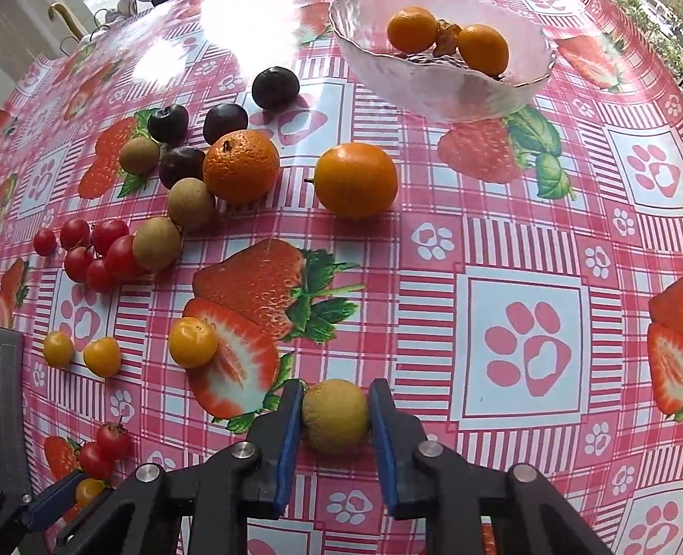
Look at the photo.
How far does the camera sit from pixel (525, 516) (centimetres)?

4.6

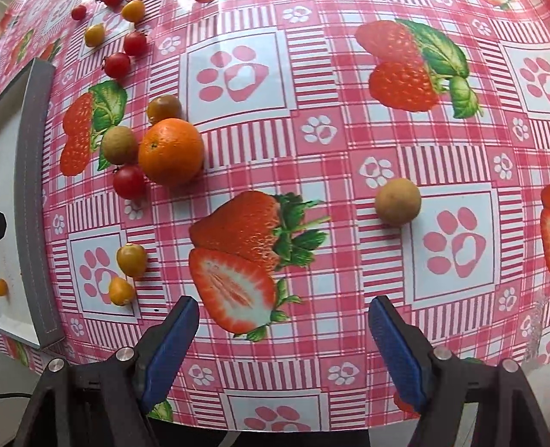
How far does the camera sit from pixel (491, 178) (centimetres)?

12.8

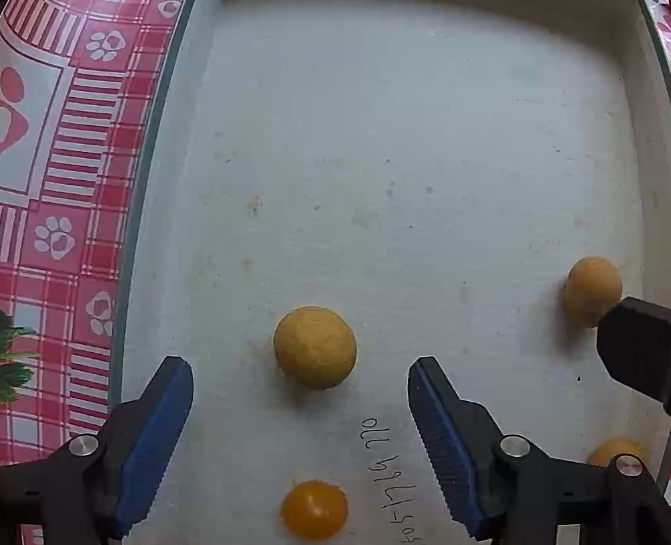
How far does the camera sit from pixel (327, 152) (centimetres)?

15.2

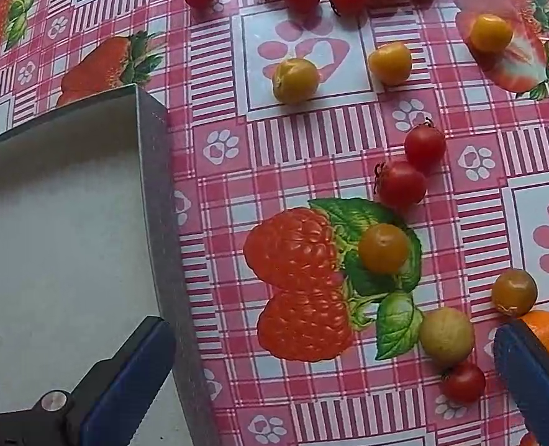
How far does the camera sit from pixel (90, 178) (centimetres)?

20.7

